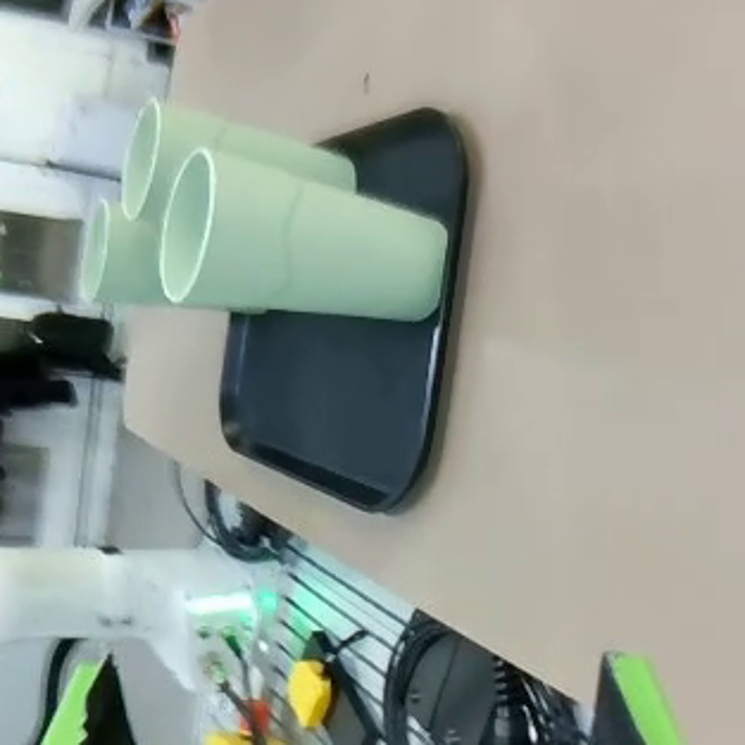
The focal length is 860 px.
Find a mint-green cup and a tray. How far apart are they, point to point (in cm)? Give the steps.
Mint-green cup: pixel (258, 239), depth ≈ 44.0 cm
Tray: pixel (327, 398), depth ≈ 64.0 cm
Difference in the image plane ≈ 8.1 cm
Depth difference = 64.0 - 44.0 = 20.0 cm
Total distance = √(difference in the image plane² + depth difference²) = √(8.1² + 20.0²) = 21.6 cm
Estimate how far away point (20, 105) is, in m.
3.896
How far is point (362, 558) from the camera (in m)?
0.581
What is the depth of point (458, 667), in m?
0.686
